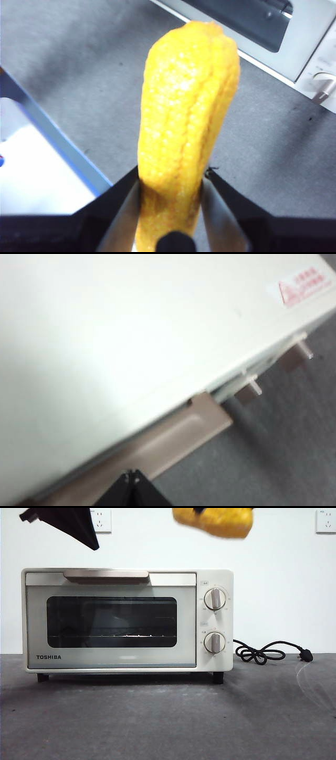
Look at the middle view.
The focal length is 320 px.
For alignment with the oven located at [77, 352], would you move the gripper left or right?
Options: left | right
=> left
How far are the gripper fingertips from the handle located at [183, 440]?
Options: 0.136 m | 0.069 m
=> 0.069 m
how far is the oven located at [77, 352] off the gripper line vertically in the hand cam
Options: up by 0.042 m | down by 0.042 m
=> up by 0.042 m
